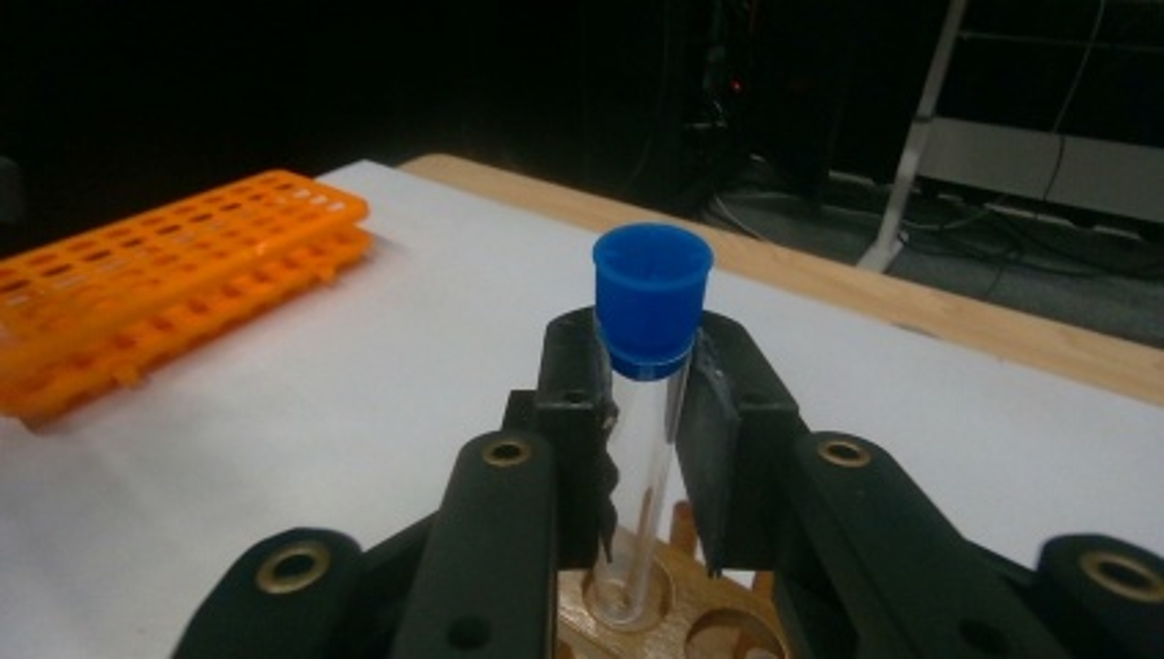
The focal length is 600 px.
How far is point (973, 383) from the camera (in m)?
0.334
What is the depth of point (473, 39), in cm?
154.6
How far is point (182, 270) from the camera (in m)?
0.367
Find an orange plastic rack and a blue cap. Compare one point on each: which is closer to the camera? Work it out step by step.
Orange plastic rack: at (127, 295), depth ≈ 34.2 cm
Blue cap: at (652, 256), depth ≈ 6.9 cm
Compare the depths: 6.9 < 34.2
Closer to the camera: blue cap
